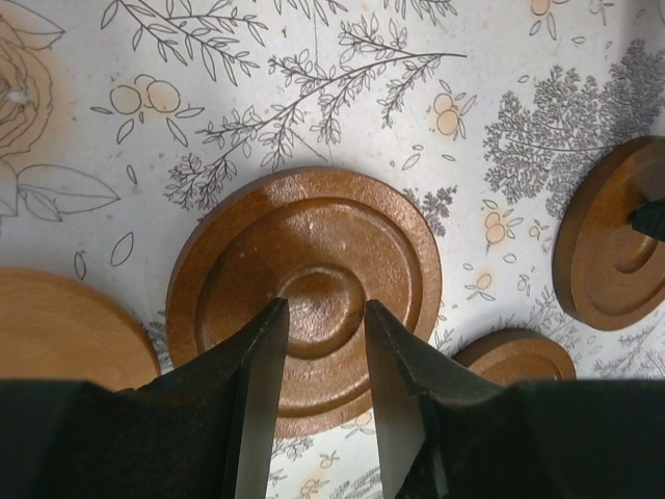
Measured along the approach axis, the fingertips are short of the coaster at <328, 239> by 2 cm.
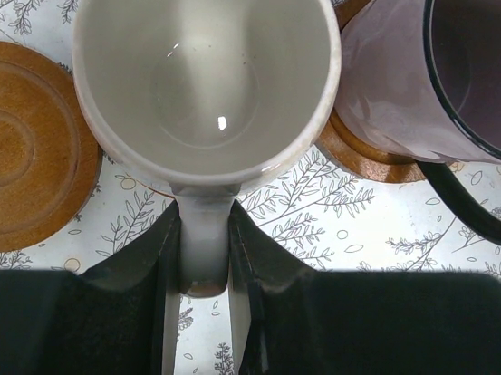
Measured along the approach axis, the fingertips are short of the coaster at <10, 155> by 4 cm.
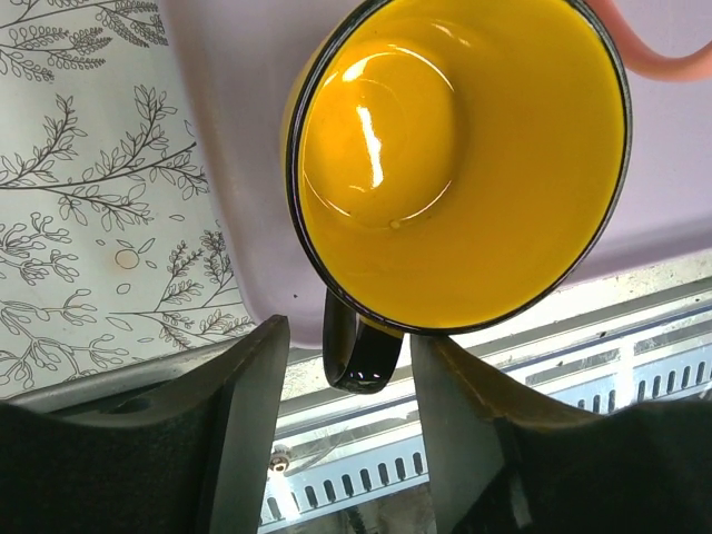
Measured along the approach axis, the fingertips are short of the glossy yellow ceramic mug at <458, 130> by 5 cm.
